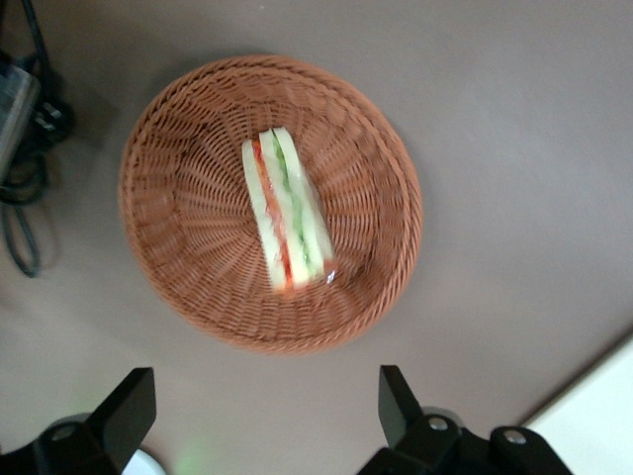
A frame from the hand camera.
The direct distance between the sandwich near (286, 220) and the tray near (592, 416) works out to 44 cm.
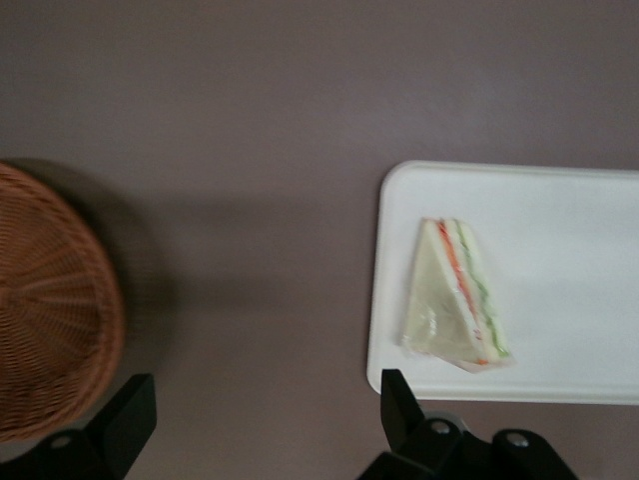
The direct distance between the tray near (568, 231) and the sandwich near (453, 295) works out to 14 cm.
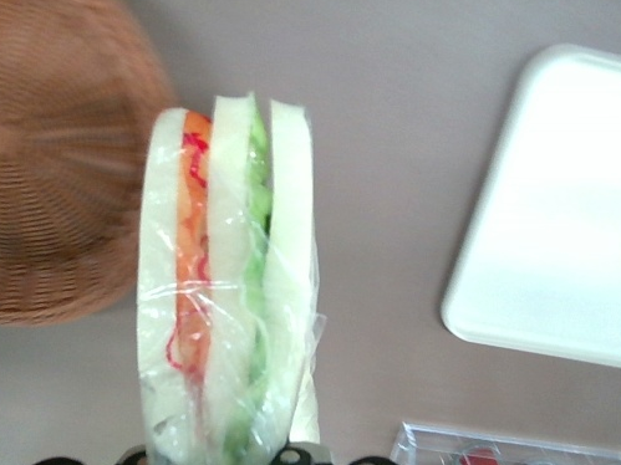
The direct distance between point (354, 463) and the sandwich near (225, 302) works out to 5 cm.
